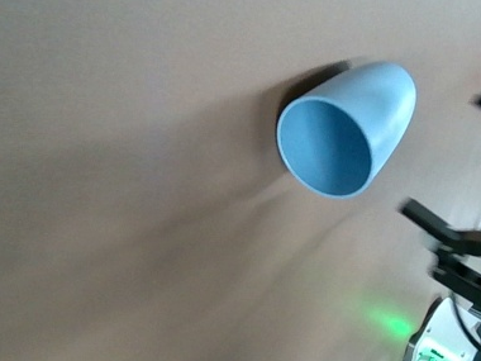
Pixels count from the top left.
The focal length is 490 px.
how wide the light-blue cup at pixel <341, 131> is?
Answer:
7.1 cm
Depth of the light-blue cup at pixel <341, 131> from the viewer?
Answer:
37.5 cm
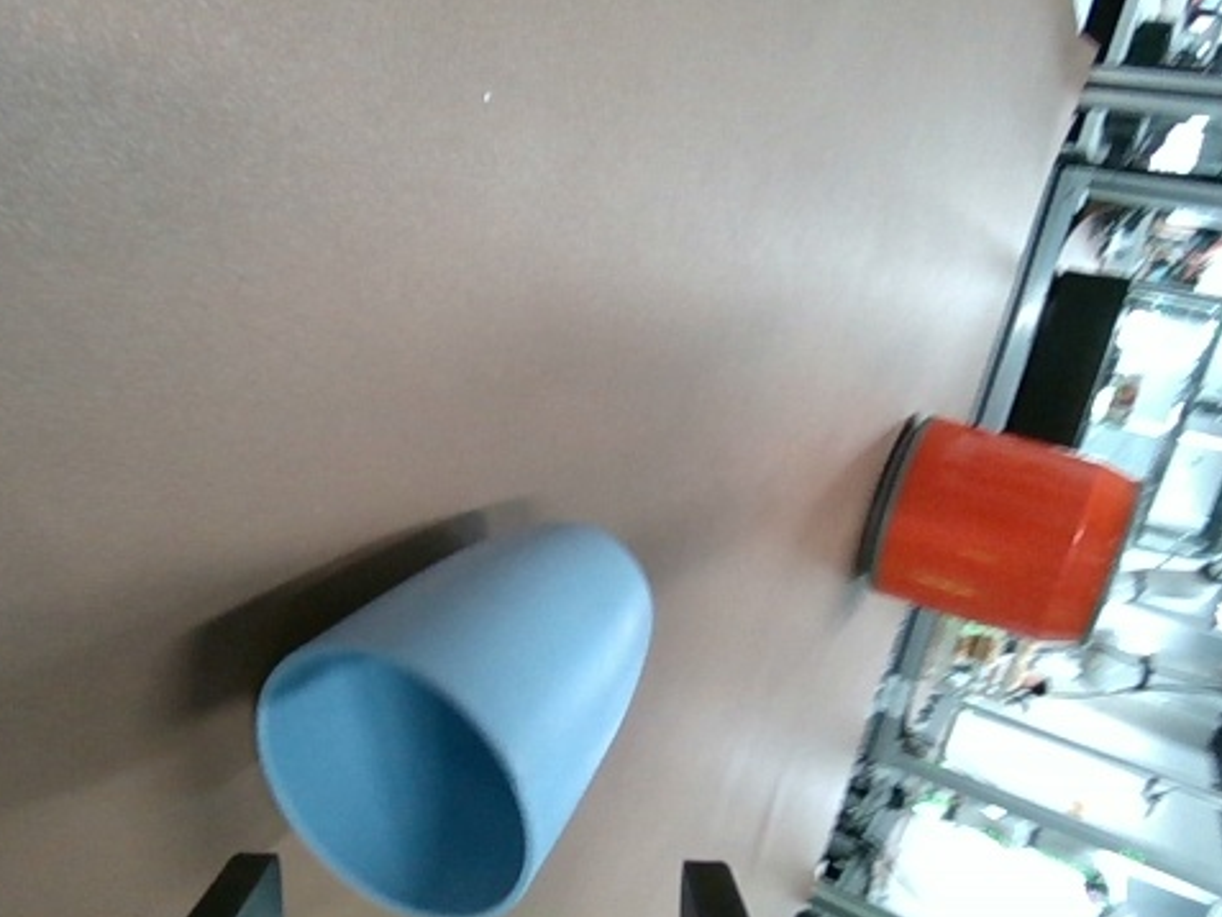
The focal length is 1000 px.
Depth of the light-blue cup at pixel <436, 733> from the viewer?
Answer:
26.3 cm
